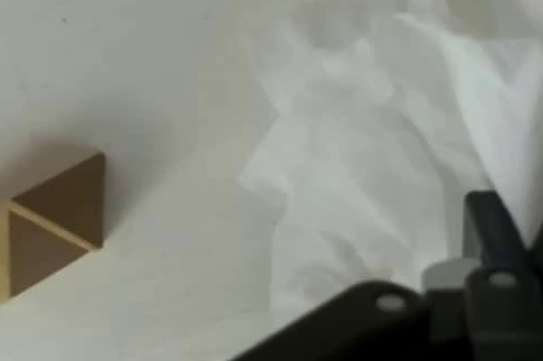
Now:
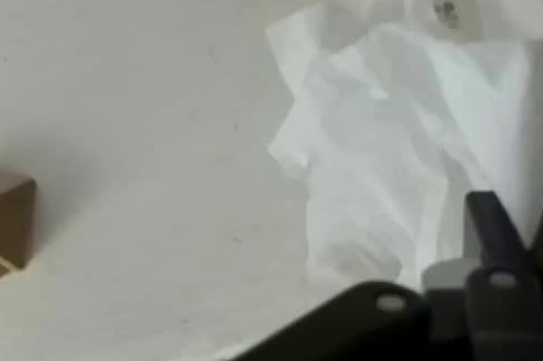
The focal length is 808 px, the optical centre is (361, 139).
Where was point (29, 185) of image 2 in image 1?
[97, 159]
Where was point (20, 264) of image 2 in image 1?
[97, 243]
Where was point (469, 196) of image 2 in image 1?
moved
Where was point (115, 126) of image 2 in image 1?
[190, 84]
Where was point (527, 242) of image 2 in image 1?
on the gripper
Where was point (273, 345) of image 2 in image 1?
on the gripper
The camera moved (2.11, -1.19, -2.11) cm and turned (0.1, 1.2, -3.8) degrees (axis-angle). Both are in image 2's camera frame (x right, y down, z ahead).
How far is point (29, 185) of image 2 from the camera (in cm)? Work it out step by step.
In image 1: (97, 159)
Lens distortion: small
Without the rotation = (97, 159) rotated by (-0.1, -1.2, 3.8) degrees = (77, 142)
Shift in x = 77 - 29 = 48 px
Pixels from centre = 77 - 361 = -284 px
Depth = (focal length * move right - pixels from centre * move ahead) / shift = (808 * 2.11 - (-284) * (-2.11)) / 48 = (1704.88 - 599.24) / 48 = 1105.64 / 48 = 23.0 cm
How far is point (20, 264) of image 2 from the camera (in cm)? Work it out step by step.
In image 1: (97, 243)
Lens distortion: small
Without the rotation = (97, 243) rotated by (-0.1, -1.2, 3.8) degrees = (72, 227)
Shift in x = 72 - 20 = 52 px
Pixels from centre = 72 - 361 = -289 px
Depth = (focal length * move right - pixels from centre * move ahead) / shift = (808 * 2.11 - (-289) * (-2.11)) / 52 = (1704.88 - 609.79) / 52 = 1095.09 / 52 = 21.1 cm
